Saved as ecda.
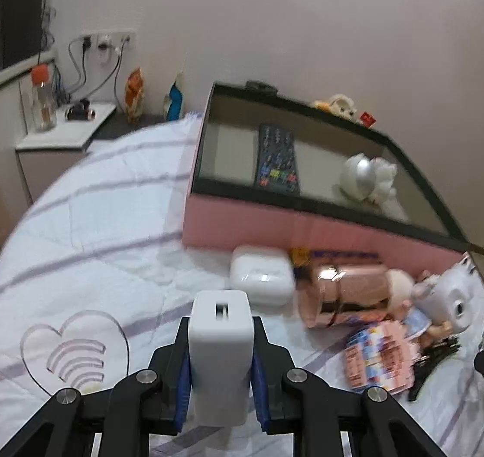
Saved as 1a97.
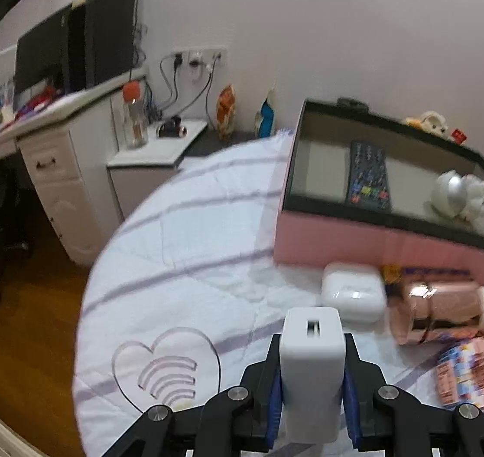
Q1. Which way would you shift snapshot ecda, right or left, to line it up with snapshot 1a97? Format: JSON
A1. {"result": "right"}

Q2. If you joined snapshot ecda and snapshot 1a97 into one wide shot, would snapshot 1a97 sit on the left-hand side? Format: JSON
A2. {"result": "yes"}

